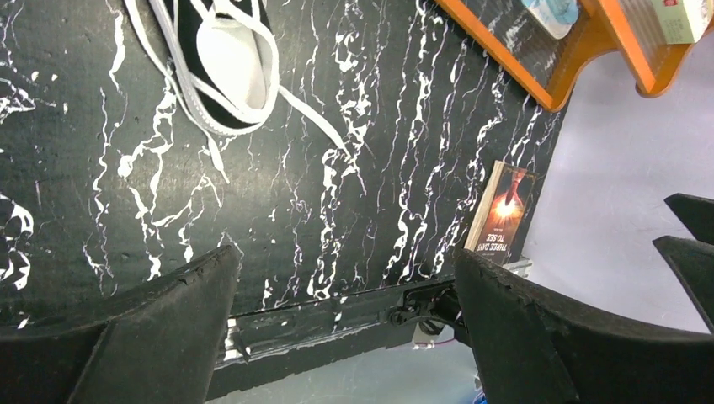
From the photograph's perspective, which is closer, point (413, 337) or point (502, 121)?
point (502, 121)

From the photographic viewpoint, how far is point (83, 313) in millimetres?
76

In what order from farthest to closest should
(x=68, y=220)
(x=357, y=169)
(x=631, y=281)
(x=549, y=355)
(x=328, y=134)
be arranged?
(x=631, y=281) > (x=357, y=169) > (x=328, y=134) > (x=68, y=220) > (x=549, y=355)

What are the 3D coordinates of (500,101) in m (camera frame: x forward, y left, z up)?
(0.596, -0.247, 0.172)

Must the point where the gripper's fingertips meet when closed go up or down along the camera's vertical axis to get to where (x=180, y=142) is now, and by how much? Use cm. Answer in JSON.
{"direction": "up", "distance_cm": 7.9}

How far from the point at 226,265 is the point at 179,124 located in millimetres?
264

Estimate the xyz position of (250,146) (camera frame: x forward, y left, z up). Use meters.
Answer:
(0.392, 0.108, 0.064)

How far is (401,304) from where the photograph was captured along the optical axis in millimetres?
629

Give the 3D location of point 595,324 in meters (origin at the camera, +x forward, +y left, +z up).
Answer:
(0.068, -0.047, -0.023)

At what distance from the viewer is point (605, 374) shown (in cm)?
6.0

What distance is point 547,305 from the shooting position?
0.273 ft

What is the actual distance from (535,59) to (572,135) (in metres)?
0.214

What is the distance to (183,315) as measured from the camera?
10.0 centimetres

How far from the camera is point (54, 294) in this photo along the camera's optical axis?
0.336 metres

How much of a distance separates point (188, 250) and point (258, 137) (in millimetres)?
143

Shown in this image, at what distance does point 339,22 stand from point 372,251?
0.311m

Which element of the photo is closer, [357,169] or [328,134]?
[328,134]

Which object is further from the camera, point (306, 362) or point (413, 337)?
point (413, 337)

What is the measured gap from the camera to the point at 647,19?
469mm

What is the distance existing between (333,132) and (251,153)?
0.335ft

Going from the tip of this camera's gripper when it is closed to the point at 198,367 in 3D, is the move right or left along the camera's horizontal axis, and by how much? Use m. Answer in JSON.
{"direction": "left", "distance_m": 0.044}

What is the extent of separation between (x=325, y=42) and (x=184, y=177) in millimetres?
208

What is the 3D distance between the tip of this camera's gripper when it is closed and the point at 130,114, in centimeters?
27.8

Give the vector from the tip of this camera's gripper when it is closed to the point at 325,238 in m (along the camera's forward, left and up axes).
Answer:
(0.341, 0.031, -0.027)

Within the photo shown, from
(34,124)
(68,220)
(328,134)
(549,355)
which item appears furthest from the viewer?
(328,134)

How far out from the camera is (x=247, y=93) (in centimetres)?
29.6

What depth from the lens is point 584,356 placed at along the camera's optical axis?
0.215 feet
